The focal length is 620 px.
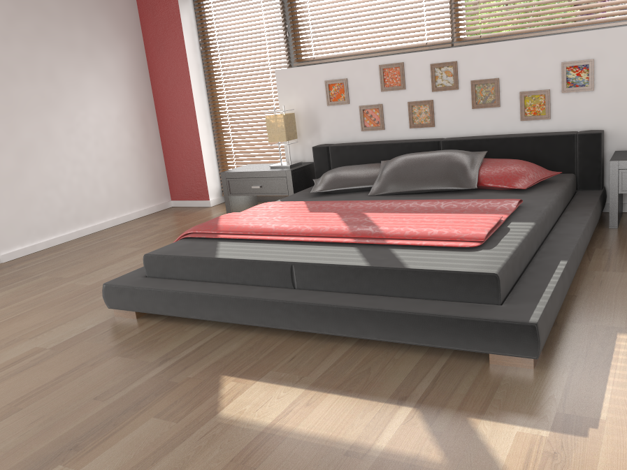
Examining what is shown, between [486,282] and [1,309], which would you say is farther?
[1,309]

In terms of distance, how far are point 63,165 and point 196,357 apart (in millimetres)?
3199

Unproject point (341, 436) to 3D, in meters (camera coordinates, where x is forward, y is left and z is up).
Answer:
(1.94, -0.09, -0.63)

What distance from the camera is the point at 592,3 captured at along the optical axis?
13.8ft

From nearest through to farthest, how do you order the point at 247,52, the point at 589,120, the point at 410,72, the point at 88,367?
1. the point at 88,367
2. the point at 589,120
3. the point at 410,72
4. the point at 247,52

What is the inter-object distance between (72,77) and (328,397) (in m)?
4.17

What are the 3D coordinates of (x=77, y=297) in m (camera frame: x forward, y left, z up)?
(3.68, 1.39, -0.37)

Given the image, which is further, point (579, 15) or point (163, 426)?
point (579, 15)

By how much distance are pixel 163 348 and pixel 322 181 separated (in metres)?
1.93

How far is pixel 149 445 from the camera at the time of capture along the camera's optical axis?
2026mm

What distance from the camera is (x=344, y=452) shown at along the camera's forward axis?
186 cm

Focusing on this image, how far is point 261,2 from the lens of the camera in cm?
540

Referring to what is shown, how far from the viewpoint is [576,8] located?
13.8 feet

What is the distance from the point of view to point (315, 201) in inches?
154

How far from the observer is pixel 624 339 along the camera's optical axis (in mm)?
2357

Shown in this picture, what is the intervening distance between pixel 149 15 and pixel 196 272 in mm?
3663

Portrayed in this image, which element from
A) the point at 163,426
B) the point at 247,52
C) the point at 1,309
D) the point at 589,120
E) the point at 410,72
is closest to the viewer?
the point at 163,426

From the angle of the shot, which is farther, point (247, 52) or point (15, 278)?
point (247, 52)

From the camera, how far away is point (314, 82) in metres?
5.05

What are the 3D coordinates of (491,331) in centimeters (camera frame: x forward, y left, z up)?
(222, -64, -35)

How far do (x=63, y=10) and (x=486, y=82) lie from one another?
347 cm

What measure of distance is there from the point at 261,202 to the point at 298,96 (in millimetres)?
1258

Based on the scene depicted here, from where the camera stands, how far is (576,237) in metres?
3.08
